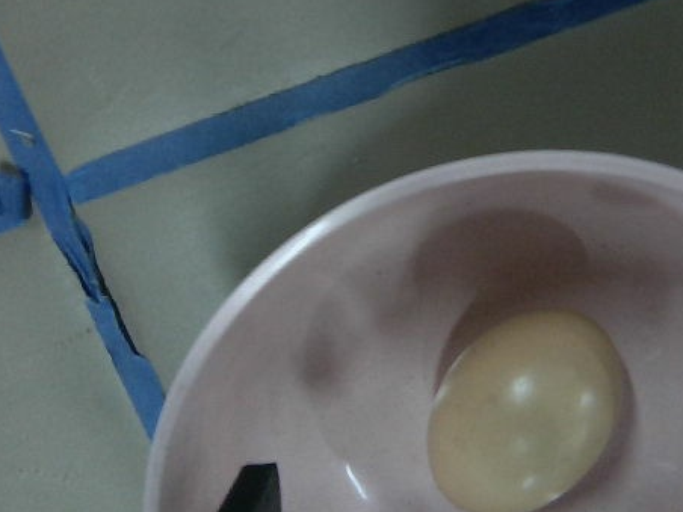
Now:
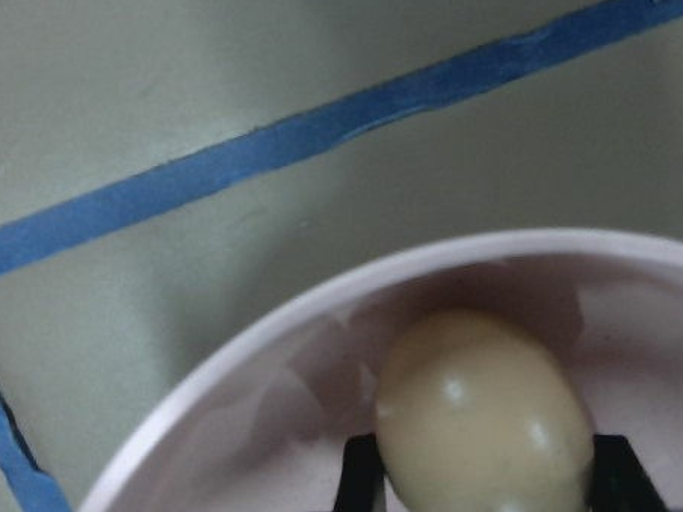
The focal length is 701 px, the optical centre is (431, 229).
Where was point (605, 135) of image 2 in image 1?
[622, 88]
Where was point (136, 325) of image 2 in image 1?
[217, 239]
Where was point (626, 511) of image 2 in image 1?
on the gripper
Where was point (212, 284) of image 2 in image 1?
[279, 208]
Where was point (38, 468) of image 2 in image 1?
[137, 353]
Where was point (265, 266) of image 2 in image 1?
[323, 194]
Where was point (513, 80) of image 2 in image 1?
[541, 38]
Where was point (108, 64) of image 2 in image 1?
[197, 19]
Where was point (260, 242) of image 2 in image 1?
[319, 174]
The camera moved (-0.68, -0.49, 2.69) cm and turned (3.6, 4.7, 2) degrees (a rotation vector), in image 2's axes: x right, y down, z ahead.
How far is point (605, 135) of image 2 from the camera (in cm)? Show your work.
Match in image 1: (622, 88)
Lens distortion: small
With the camera's turn undone = (622, 88) rotated by (-3.6, -4.7, -2) degrees = (556, 130)
Shift in x = 556 - 605 = -49 px
Pixels from centre = 556 - 431 = 125 px
Depth = (focal length * move right - pixels from centre * move ahead) / shift = (701 * (-0.68) - 125 * 2.69) / (-49) = (-476.68 - 336.25) / (-49) = -812.93 / (-49) = 16.6 cm
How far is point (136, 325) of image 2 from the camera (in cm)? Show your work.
Match in image 1: (217, 239)
Lens distortion: small
With the camera's turn undone = (217, 239) rotated by (-3.6, -4.7, -2) degrees = (153, 293)
Shift in y = 293 - 325 = -32 px
Pixels from centre = 293 - 229 = 64 px
Depth = (focal length * move down - pixels from centre * move ahead) / shift = (701 * (-0.49) - 64 * 2.69) / (-32) = (-343.49 - 172.16) / (-32) = -515.65 / (-32) = 16.1 cm
